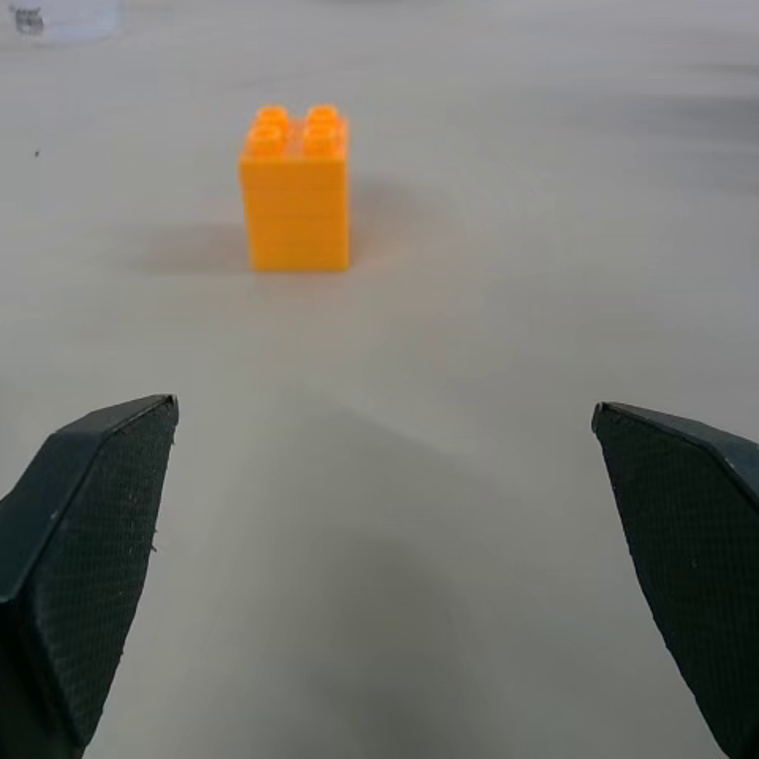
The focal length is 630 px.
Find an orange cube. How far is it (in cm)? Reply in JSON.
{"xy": [293, 162], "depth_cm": 19.1}
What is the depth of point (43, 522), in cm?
6.1
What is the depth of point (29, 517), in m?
0.062
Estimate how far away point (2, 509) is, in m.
0.064
